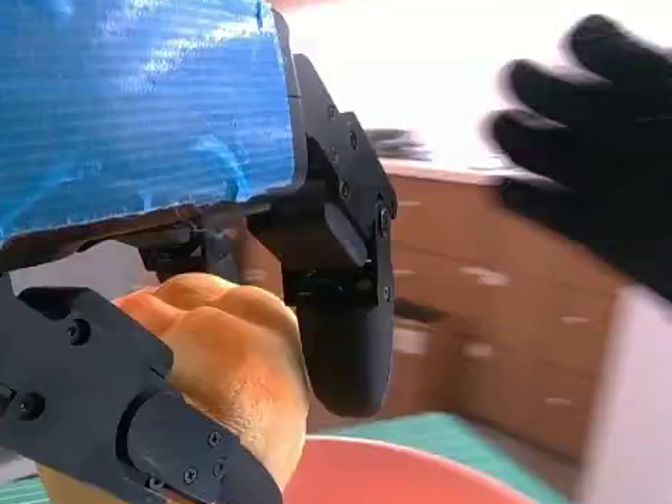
**How far is the surface at 517,28 from me, looking through this camera?**
6.7 feet.

**I'd like to know the distance between the surface at 564,411 and the surface at 517,28.**
4.3 feet.

**Measured from the camera, is the surface at 564,411 farther than the surface at 446,141?**
No.

